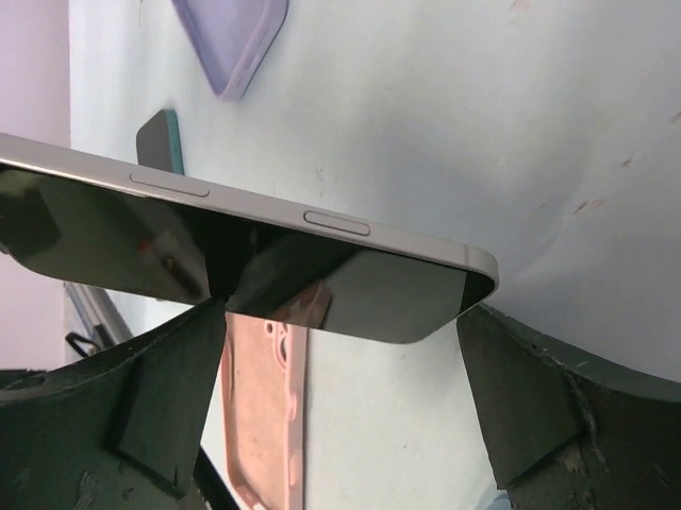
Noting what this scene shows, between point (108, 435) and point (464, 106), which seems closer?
point (108, 435)

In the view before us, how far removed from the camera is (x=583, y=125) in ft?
0.390

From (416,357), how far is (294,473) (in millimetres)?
117

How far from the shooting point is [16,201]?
10.5 cm

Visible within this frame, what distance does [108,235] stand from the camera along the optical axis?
113 mm

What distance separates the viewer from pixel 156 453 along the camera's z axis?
95mm

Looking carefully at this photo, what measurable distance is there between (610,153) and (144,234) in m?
0.130

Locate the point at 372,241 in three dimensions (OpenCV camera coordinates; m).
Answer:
(0.007, -0.004, 0.101)

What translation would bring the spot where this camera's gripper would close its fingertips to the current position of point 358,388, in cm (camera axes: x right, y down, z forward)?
(0.7, 4.6, 4.9)

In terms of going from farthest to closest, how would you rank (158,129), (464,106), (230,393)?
(158,129)
(230,393)
(464,106)

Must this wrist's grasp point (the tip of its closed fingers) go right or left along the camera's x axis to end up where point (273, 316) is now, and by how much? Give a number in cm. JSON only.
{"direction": "left", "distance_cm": 2.4}

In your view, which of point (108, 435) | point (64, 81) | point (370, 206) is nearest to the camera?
point (108, 435)

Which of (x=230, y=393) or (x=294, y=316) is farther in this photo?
(x=230, y=393)

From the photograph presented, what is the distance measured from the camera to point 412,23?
157 millimetres

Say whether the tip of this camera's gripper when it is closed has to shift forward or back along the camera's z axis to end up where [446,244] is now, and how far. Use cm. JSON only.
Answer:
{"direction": "back", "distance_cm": 4.3}

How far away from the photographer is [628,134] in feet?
0.365

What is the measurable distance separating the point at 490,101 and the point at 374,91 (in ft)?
0.175

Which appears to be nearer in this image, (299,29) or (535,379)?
(535,379)

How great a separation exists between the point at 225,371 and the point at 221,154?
0.144 meters

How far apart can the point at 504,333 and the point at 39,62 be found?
2.202ft

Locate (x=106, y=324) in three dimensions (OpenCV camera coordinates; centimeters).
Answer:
(-29.3, 8.3, 50.8)

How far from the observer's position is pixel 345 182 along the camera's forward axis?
191mm

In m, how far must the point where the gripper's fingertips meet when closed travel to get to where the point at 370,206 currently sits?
0.052

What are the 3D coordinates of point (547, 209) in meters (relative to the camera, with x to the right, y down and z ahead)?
(0.063, -0.015, 0.128)

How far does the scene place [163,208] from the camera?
99 mm

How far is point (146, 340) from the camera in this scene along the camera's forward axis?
0.101 m

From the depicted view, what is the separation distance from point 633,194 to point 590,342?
44mm
